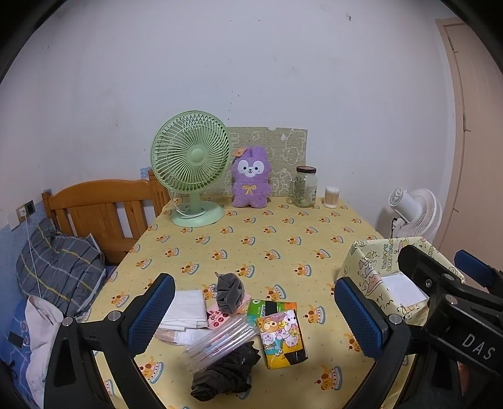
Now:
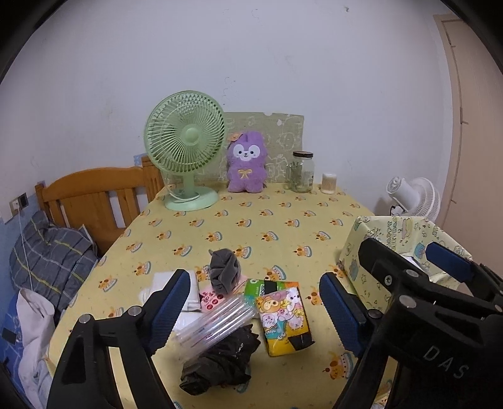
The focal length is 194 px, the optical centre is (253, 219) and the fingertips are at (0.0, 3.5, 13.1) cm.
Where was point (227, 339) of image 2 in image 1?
[231, 354]
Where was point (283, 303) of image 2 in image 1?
[281, 324]
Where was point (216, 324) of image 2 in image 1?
[222, 341]
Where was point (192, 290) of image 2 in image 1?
[200, 308]
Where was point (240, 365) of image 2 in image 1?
[242, 376]
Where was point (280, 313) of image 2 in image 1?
[278, 332]
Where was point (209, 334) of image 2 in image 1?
[216, 350]
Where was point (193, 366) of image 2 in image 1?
[202, 377]
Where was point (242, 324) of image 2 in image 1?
[245, 342]
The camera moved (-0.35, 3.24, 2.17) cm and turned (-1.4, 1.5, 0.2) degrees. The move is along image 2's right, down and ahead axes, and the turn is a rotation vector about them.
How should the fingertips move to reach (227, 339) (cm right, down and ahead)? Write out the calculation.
Same point in image 1: (231, 354)
Lens distortion: too large to triangulate
Depth ≈ 17.2 cm
Right of the camera ≈ -2.7 cm
Down from the camera ≈ 12.3 cm
From the fingertips = (right, down, depth) - fingertips = (-2.7, 12.3, 17.2) - (0.0, 3.5, 13.1) = (-2.7, 8.8, 4.1) cm
Would closing now pinch that exact spot? no
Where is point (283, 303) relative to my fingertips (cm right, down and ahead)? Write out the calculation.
Same point in image 1: (281, 324)
Lens distortion: too large to triangulate
Depth ≈ 19.9 cm
Right of the camera ≈ 3.3 cm
Down from the camera ≈ 9.3 cm
From the fingertips = (right, down, depth) - fingertips = (3.3, 9.3, 19.9) - (0.0, 3.5, 13.1) = (3.3, 5.8, 6.8) cm
Would closing now pinch that exact spot? no
